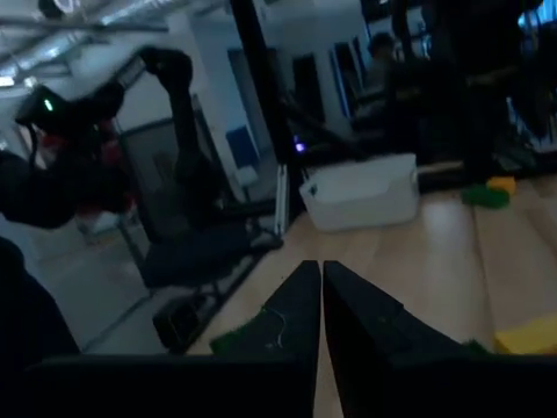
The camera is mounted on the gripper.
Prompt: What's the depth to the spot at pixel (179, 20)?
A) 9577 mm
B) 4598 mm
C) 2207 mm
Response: B)

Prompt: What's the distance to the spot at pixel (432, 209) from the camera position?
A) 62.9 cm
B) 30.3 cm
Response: A)

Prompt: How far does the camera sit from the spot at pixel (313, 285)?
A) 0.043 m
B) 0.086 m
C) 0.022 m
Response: B)

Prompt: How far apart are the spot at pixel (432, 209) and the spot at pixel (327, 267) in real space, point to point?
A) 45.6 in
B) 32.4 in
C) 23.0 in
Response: C)

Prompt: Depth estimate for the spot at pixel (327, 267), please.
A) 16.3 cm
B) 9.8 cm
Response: B)

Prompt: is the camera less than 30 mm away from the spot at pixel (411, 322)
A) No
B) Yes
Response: A)

